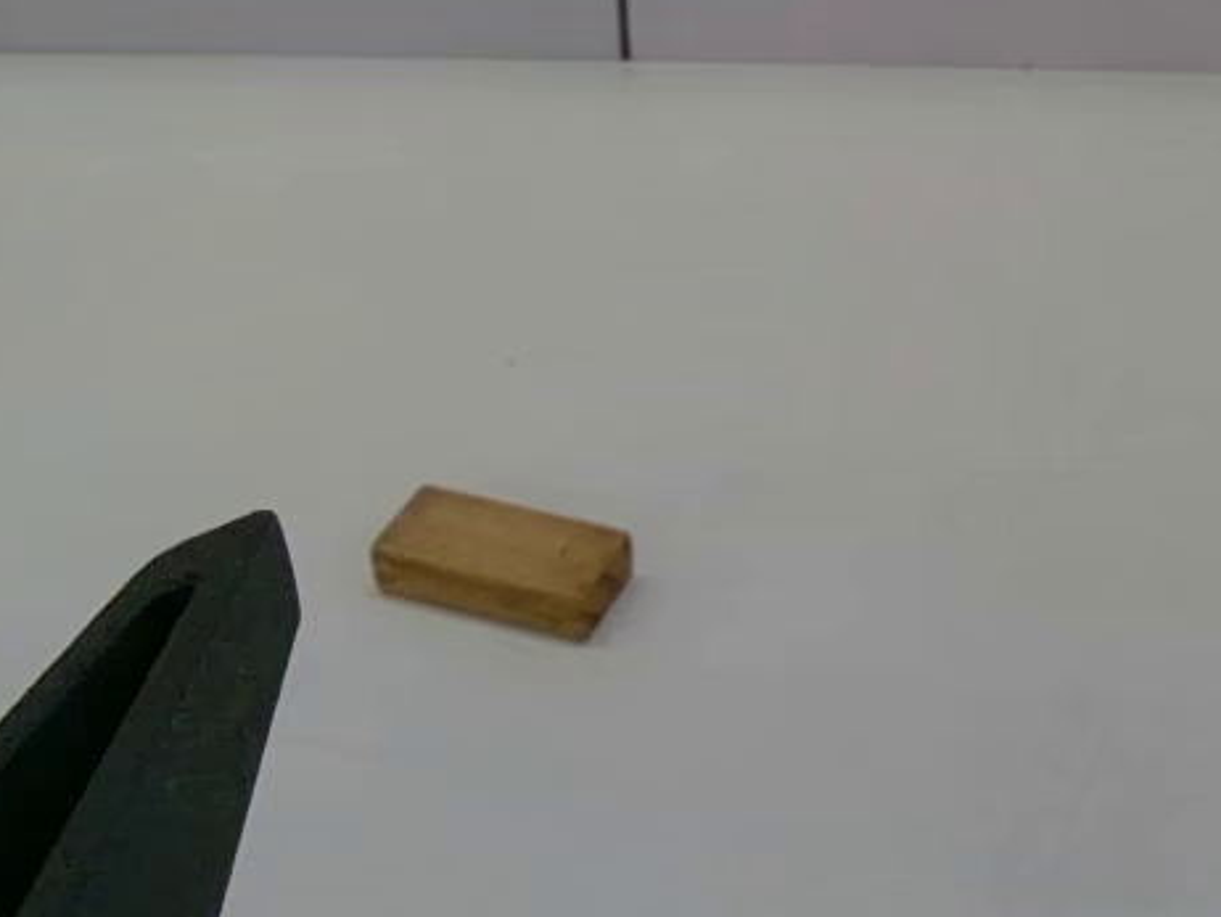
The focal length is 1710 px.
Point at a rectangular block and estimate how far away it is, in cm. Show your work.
Position in the image: (500, 558)
Edges: (381, 533), (622, 592)
Size in pixels = sqrt((622 - 381)^2 + (592 - 533)^2) = 248 px
Physical size: about 6.0 cm
Distance = focal length * physical size / size in pixels = 1710 * 6.0 / 248 = 41.4 cm
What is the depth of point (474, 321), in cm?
51.9
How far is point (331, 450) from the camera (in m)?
0.466
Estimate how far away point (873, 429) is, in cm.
47.3
